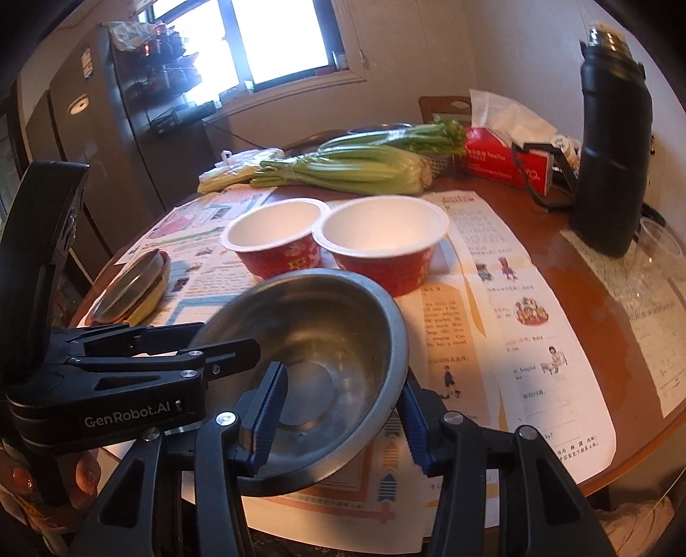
Measured from the camera, the spot at [530, 154] is 27.3 cm away.
Of the spot at [446, 470] and the spot at [419, 144], the one in front from the camera's view is the spot at [446, 470].
Comparing the spot at [163, 214] and the spot at [492, 288], the smaller distance from the camera belongs to the spot at [492, 288].
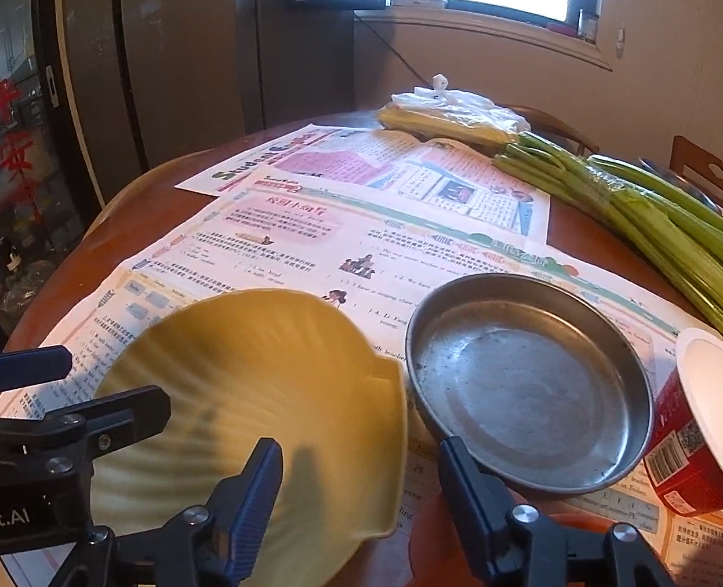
Measured from the camera, the spot at [592, 460] is 13.1 cm away.
Of the spot at [443, 322] and the spot at [329, 112], the one in front from the camera's view is the spot at [443, 322].
Comparing the spot at [244, 383] and the spot at [299, 265], the smaller distance from the camera belongs to the spot at [244, 383].
